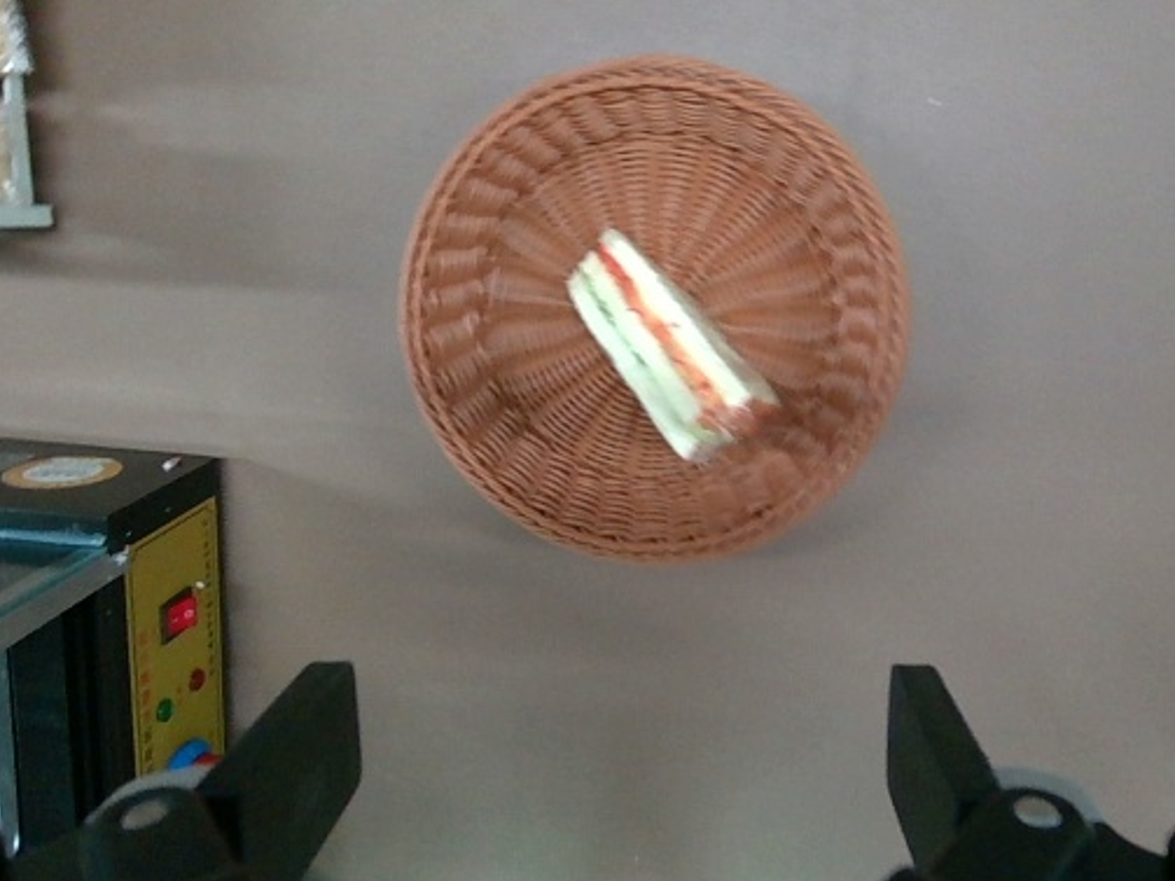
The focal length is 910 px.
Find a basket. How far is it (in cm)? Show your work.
Pixel: (494, 400)
Opposite edges: (491, 120), (818, 501)
Span in pixels = √((818 − 491)² + (501 − 120)²) = 502 px
Physical span ≈ 28.9 cm
Depth = focal length × physical span / span in pixels = 910 × 28.9 / 502 = 52.4 cm
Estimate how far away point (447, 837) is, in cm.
65.9
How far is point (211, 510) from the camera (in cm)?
58.8
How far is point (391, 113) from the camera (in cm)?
55.4
